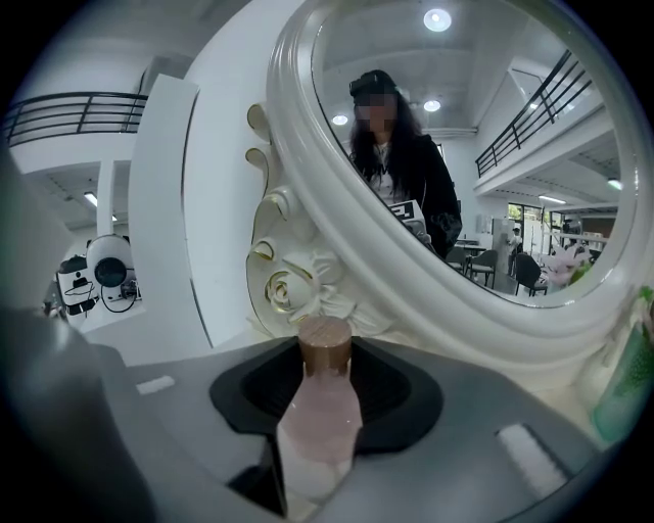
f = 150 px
pixel (354, 195) depth value: 92 mm
nearer the camera, pixel (279, 211) or pixel (275, 320): pixel (279, 211)
more distant: pixel (235, 247) or pixel (336, 380): pixel (235, 247)
shallower of pixel (228, 172) and pixel (268, 363): pixel (268, 363)
pixel (228, 172) to pixel (279, 211) straight line: 250 mm
